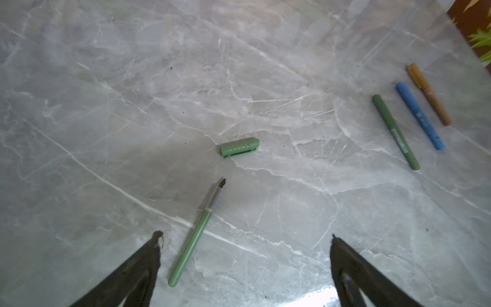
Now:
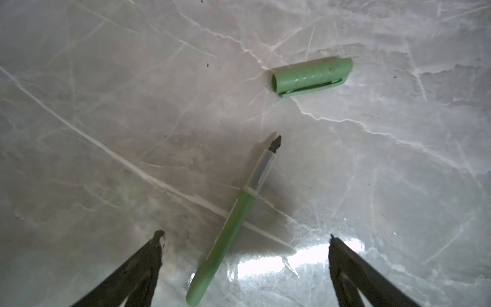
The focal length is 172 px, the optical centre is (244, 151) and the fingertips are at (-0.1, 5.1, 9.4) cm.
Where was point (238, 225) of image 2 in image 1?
[200, 231]
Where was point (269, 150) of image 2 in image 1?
[219, 186]
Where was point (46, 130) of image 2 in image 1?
[86, 182]
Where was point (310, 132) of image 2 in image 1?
[241, 176]
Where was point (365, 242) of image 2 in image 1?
[277, 237]
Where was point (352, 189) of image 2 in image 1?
[266, 206]
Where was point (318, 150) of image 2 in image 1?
[247, 185]
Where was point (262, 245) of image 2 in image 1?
[216, 245]
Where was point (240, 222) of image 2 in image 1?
[201, 229]
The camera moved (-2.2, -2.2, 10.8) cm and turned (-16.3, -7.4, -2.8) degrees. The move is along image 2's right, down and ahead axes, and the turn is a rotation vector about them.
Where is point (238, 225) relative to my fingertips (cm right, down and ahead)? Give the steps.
In image 1: (200, 231)
Lens distortion: small, but non-square pixels can throw off triangulation
Estimated depth ≈ 11.8 cm
Right of the camera ≈ -0.4 cm
Down from the camera ≈ 4.7 cm
Offset = (right, down, depth) − fingertips = (-0.4, 4.7, 11.8) − (-0.1, 5.1, 9.4) = (-0.3, -0.4, 2.4) cm
If I closed now, would that point be between the fingertips? no
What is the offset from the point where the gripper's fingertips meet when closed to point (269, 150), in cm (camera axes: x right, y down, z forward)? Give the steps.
In image 1: (219, 186)
Lens distortion: small
Corrected for the turn = (219, 186) rotated by (16.3, 7.4, 2.8) degrees = (241, 136)
Disparity in x = 241 − 269 = -28 px
Pixels from centre = 241 − 244 = -3 px
Depth = (focal length × move right − pixels from centre × move ahead) / disparity = (172 × (-2.2) − (-3) × 10.8) / (-28) = (-378.4 − (-32.4)) / (-28) = -346 / (-28) = 12.4 cm
Right of the camera = (x − centre x) × depth / focal length = (269 − 244) × 12.4 / 172 = 1.8 cm
Down from the camera = (y − centre y) × depth / focal length = (150 − 151) × 12.4 / 172 = -0.1 cm
Offset = (right, down, depth) − fingertips = (1.8, -0.1, 12.4) − (-0.1, 5.1, 9.4) = (1.9, -5.2, 3.0) cm
If I closed now, would that point be between the fingertips? no
